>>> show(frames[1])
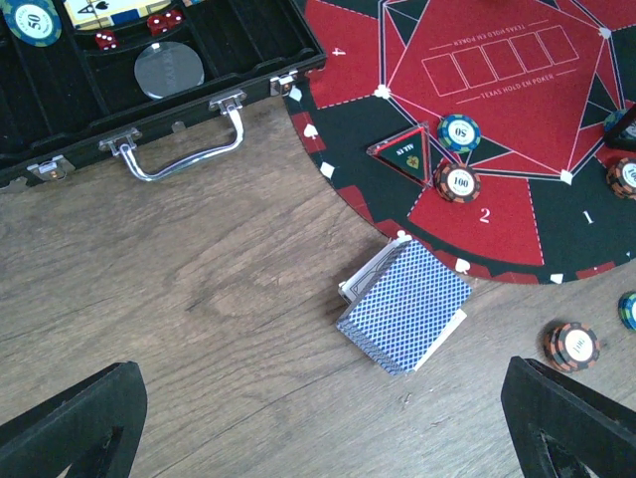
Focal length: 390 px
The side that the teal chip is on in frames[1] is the right.
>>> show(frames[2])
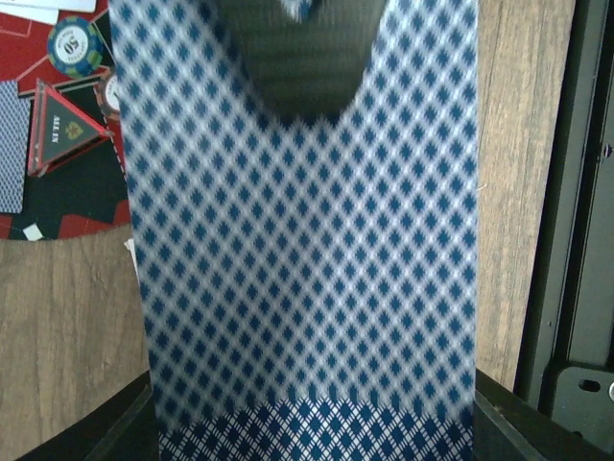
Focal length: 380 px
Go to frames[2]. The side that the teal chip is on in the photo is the left.
